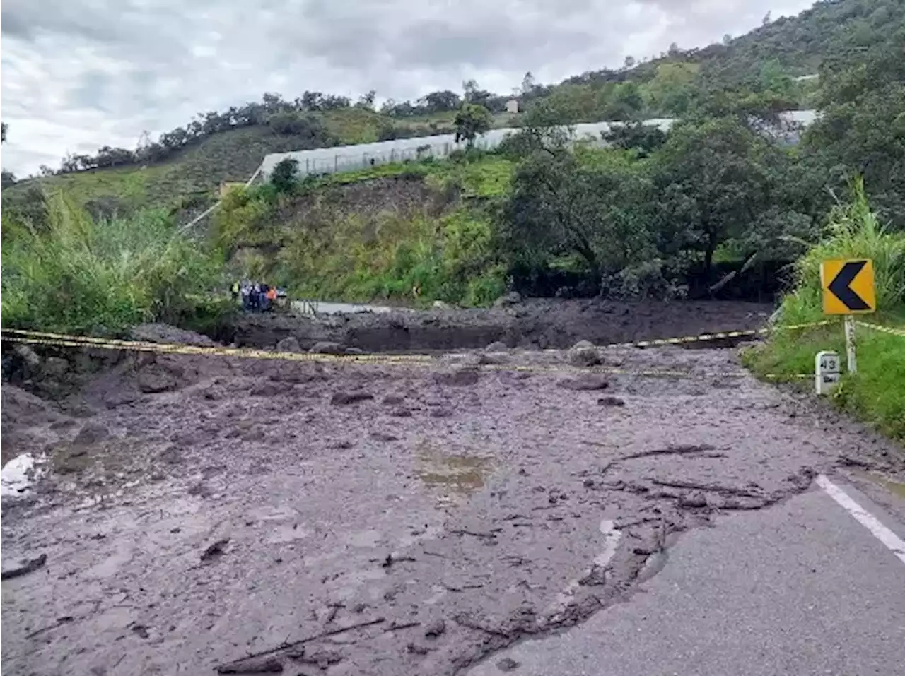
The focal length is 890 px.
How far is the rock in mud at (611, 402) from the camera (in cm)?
1050.0
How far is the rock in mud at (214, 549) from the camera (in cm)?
538.7
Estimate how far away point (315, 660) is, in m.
3.824
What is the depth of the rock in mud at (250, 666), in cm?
378.5
